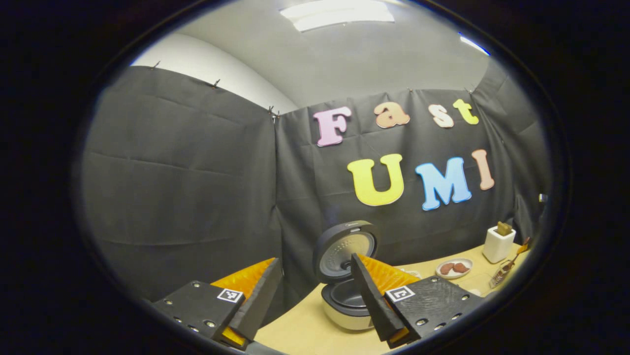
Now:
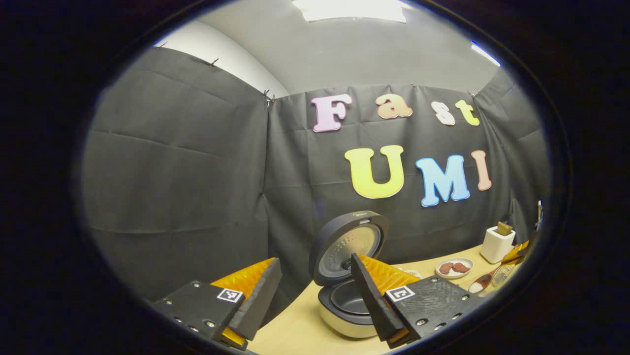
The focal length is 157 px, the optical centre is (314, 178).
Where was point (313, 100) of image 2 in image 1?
[315, 115]
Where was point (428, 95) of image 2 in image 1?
[425, 99]
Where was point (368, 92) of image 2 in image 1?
[366, 102]
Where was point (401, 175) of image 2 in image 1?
[401, 182]
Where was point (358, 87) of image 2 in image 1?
[356, 98]
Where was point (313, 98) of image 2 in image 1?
[315, 113]
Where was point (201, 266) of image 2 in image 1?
[221, 271]
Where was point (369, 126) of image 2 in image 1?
[369, 137]
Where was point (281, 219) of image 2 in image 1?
[293, 228]
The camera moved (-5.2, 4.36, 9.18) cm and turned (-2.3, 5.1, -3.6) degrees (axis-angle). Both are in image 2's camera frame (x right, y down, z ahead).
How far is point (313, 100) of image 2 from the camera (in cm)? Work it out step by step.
In image 1: (315, 115)
Lens distortion: too large to triangulate
Depth by eye: about 109.3 cm
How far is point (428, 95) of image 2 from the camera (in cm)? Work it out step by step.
In image 1: (425, 99)
Lens distortion: too large to triangulate
Depth by eye: about 85.4 cm
